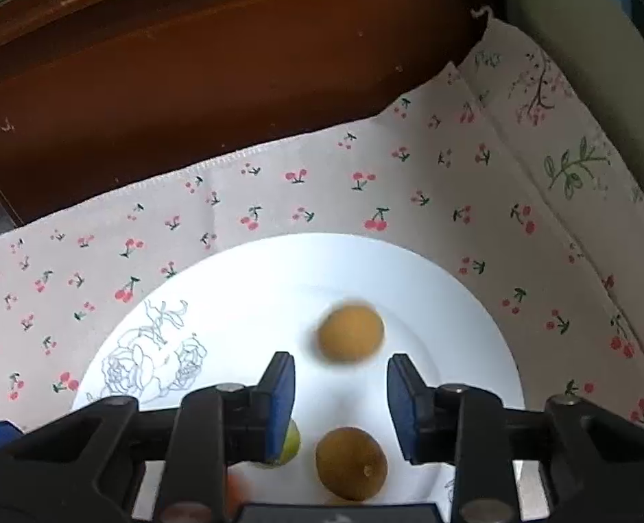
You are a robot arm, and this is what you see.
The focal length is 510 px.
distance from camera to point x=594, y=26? 6.8 inches
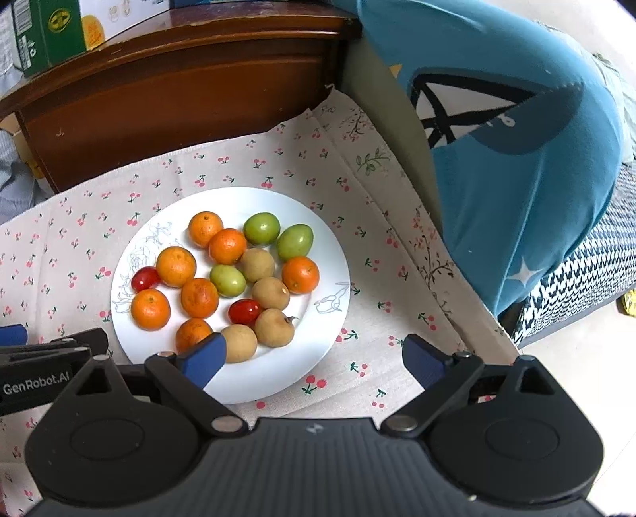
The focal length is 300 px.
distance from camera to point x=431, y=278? 8.4 inches
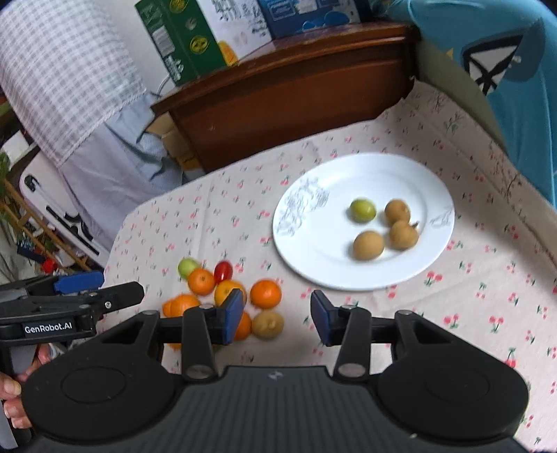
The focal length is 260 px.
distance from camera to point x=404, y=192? 10.9 inches
